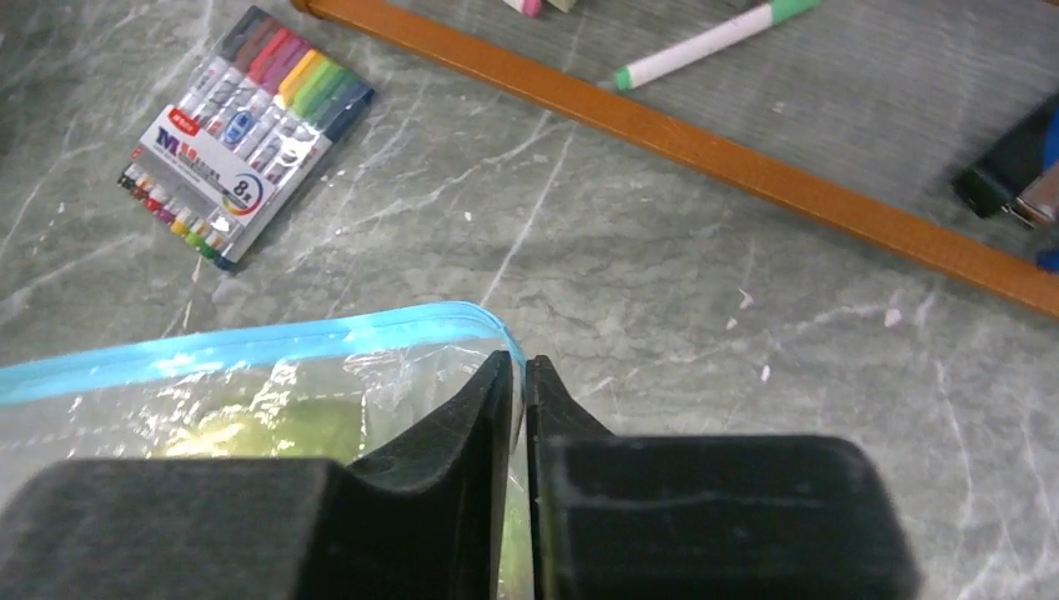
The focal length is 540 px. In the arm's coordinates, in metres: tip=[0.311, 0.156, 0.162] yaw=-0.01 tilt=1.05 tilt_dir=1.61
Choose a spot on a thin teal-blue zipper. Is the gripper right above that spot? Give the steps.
Thin teal-blue zipper: pixel (442, 321)
Going straight down, the gripper lands at: (554, 380)
Error right in the picture ≈ -0.063 m
Error up in the picture ≈ 0.033 m
Picture right, in the arm's axes = (cos(yaw), sin(yaw)) = (cos(-0.01), sin(-0.01)) = (1.000, -0.010)
Picture up, in the arm's axes = (-sin(yaw), cos(yaw)) = (0.010, 1.000)
Move = error right × picture right + error up × picture up = -0.063 × (1.000, -0.010) + 0.033 × (0.010, 1.000) = (-0.063, 0.034) m
Goal = tip + move = (0.311, 0.156) + (-0.063, 0.034) = (0.248, 0.190) m
Length of the move = √((-0.063)² + 0.034²) = 0.072 m
Lined up (within 0.02 m)? 0.072 ≥ 0.02, so no
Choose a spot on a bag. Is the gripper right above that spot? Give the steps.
Bag: pixel (314, 388)
Going straight down, the gripper lands at: (554, 380)
Error right in the picture ≈ -0.138 m
Error up in the picture ≈ -0.004 m
Picture right, in the arm's axes = (cos(yaw), sin(yaw)) = (cos(-0.01), sin(-0.01)) = (1.000, -0.010)
Picture up, in the arm's axes = (-sin(yaw), cos(yaw)) = (0.010, 1.000)
Move = error right × picture right + error up × picture up = -0.138 × (1.000, -0.010) + (-0.004) × (0.010, 1.000) = (-0.138, -0.003) m
Goal = tip + move = (0.311, 0.156) + (-0.138, -0.003) = (0.173, 0.153) m
Length of the move = √((-0.138)² + (-0.003)²) = 0.138 m
Lined up (within 0.02 m)? 0.138 ≥ 0.02, so no
